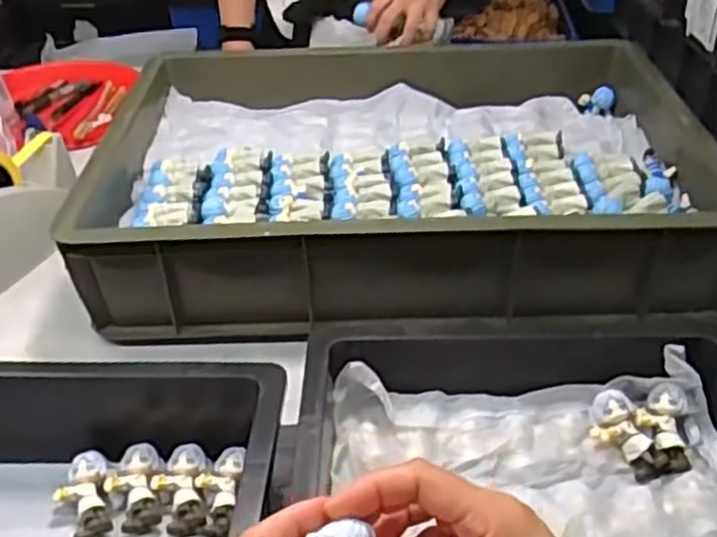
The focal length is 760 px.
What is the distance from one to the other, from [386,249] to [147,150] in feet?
0.99

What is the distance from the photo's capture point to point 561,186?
701mm

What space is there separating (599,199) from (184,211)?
0.38 meters

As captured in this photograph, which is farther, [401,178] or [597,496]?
[401,178]

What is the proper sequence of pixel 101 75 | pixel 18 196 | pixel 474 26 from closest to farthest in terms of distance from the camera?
pixel 18 196
pixel 101 75
pixel 474 26

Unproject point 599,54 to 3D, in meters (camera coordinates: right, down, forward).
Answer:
(0.273, -0.242, 0.851)

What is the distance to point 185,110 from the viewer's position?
88.4 centimetres

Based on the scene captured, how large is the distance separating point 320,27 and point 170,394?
65.6 centimetres

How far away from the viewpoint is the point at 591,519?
1.559 feet

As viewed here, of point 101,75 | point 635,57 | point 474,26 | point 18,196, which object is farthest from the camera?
point 474,26

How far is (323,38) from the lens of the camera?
3.520 ft

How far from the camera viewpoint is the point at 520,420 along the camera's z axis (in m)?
0.54

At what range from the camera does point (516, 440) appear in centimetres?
53.2

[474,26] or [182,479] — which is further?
[474,26]

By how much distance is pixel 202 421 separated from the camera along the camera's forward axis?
0.56 m

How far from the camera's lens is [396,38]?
0.91 meters

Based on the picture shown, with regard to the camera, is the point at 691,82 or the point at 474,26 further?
the point at 474,26

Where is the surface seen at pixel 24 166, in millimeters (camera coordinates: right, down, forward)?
(-331, -101, 758)

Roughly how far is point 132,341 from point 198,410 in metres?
0.13

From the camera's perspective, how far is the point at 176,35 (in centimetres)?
158.2

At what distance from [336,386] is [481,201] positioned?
241 mm

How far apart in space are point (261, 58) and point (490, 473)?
580 mm

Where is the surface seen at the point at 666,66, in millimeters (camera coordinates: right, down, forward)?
(392, -257, 955)
